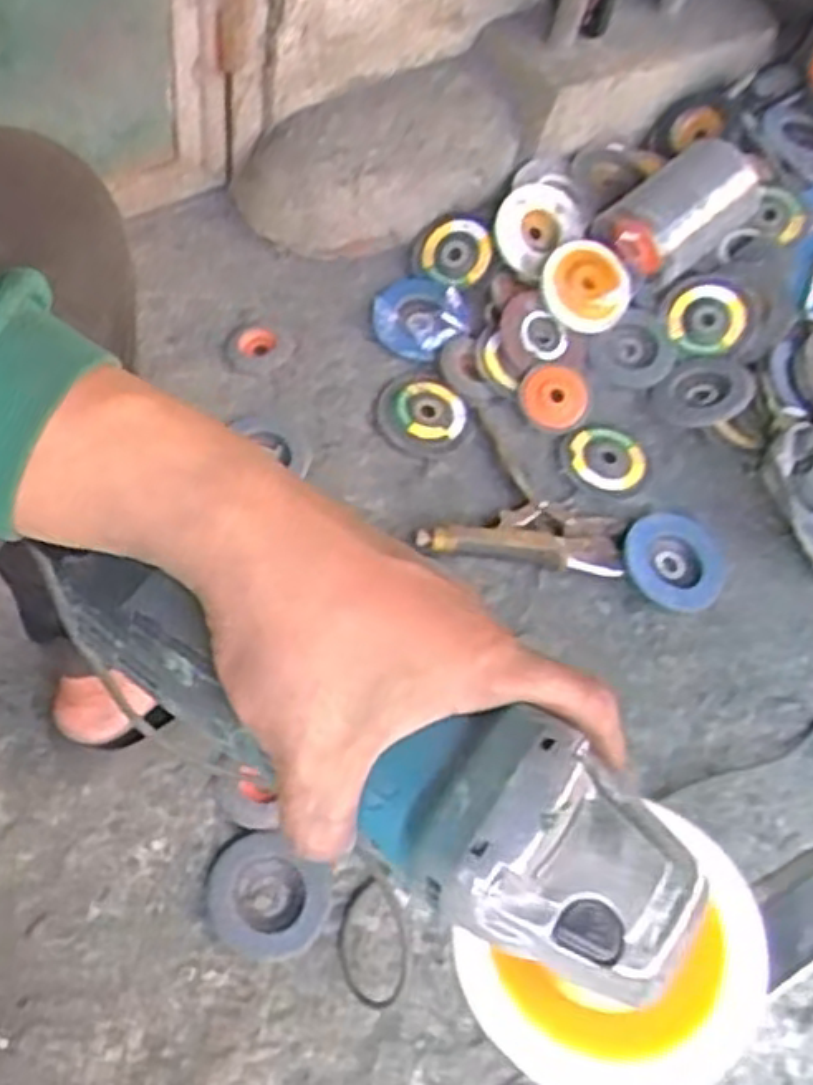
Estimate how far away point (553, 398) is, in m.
1.026
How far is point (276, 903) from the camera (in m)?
0.785
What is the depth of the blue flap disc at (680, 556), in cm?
96.0
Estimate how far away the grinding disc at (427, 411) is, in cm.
103.3
